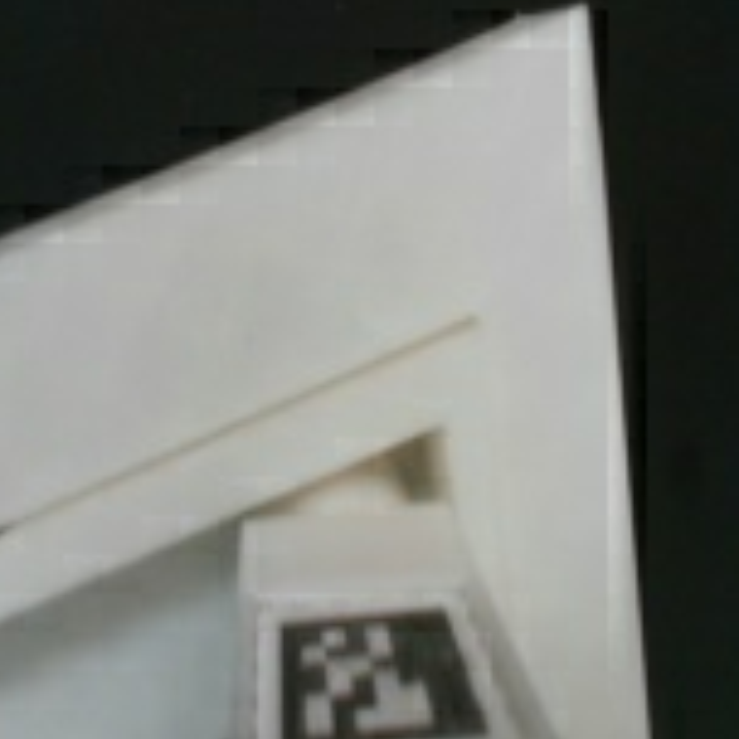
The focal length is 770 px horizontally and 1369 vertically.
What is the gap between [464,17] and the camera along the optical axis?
13.6 centimetres

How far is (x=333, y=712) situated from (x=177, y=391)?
0.145 ft

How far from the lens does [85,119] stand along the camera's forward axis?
0.128 m

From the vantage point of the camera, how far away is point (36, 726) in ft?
0.448

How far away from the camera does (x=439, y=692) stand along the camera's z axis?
0.076 meters

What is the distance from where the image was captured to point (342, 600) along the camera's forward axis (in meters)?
0.089

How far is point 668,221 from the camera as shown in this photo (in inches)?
5.73

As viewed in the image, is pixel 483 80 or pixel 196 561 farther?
pixel 196 561

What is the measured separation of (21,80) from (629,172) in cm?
10.6

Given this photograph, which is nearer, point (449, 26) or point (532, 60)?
point (532, 60)

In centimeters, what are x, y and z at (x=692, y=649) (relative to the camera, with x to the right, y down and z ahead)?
(6.5, 3.2, 15.7)

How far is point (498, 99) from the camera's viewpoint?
0.110 meters

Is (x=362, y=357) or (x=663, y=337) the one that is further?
(x=663, y=337)

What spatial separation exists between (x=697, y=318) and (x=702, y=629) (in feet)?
0.118

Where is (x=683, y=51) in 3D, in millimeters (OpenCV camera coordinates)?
(56, -32, 142)

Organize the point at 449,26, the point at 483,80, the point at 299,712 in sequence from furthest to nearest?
1. the point at 449,26
2. the point at 483,80
3. the point at 299,712

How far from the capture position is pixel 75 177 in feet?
0.423

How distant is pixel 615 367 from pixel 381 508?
0.037 meters

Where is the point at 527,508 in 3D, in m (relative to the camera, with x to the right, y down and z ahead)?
(0.024, 0.012, 0.117)

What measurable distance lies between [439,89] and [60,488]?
0.203 feet

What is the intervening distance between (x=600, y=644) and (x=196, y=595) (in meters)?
0.070

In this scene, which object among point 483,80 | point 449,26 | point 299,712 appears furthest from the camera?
point 449,26

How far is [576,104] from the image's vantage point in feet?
0.368
